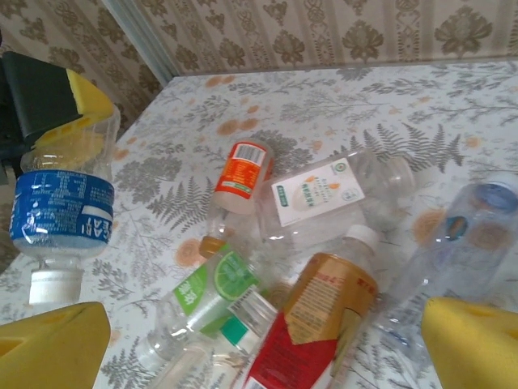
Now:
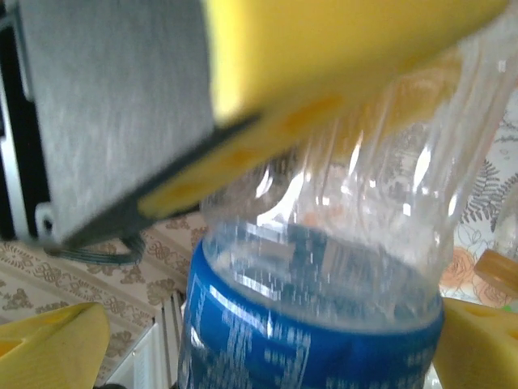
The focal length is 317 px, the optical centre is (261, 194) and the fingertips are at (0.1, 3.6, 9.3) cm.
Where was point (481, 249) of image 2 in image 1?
[202, 237]
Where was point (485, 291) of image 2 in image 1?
[205, 263]
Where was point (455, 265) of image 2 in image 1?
[190, 251]
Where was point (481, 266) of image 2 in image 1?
[202, 246]
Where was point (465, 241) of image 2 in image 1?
[197, 234]
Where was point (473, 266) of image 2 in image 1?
[199, 248]
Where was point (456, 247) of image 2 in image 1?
[191, 239]
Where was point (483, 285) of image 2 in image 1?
[204, 260]
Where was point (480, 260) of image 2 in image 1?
[201, 243]
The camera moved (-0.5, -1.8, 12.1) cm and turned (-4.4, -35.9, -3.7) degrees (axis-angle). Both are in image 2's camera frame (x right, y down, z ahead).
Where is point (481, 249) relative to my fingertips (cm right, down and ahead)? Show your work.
Same point in image 1: (202, 237)
Lens distortion: small
Without the rotation = (202, 237) rotated by (4.4, 35.9, 3.7) degrees = (409, 217)
Shift in x = 409 − 481 = -72 px
Pixels from centre = 409 − 261 = 148 px
Depth = (focal length × move right − pixels from centre × move ahead) ÷ shift = (317 × (-0.5) − 148 × 12.1) ÷ (-72) = (-158.5 − 1790.8) ÷ (-72) = -1949.3 ÷ (-72) = 27.1 cm
Right of the camera ≈ 19.1 cm
Down from the camera ≈ 4.8 cm
From the fingertips = (right, down, depth) − fingertips = (19.1, 4.8, 27.1) − (0.1, 3.6, 9.3) = (19.0, 1.2, 17.8) cm
Would the fingertips close on that exact spot? no
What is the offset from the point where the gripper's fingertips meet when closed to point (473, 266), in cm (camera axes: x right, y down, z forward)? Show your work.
Same point in image 1: (199, 248)
Lens distortion: small
Without the rotation = (199, 248) rotated by (4.4, 35.9, 3.7) degrees = (404, 228)
Shift in x = 404 − 473 = -69 px
Pixels from centre = 404 − 261 = 143 px
Depth = (focal length × move right − pixels from centre × move ahead) ÷ shift = (317 × (-0.5) − 143 × 12.1) ÷ (-69) = (-158.5 − 1730.3) ÷ (-69) = -1888.8 ÷ (-69) = 27.4 cm
Right of the camera ≈ 18.6 cm
Down from the camera ≈ 6.3 cm
From the fingertips = (right, down, depth) − fingertips = (18.6, 6.3, 27.4) − (0.1, 3.6, 9.3) = (18.5, 2.7, 18.1) cm
Would the fingertips close on that exact spot? no
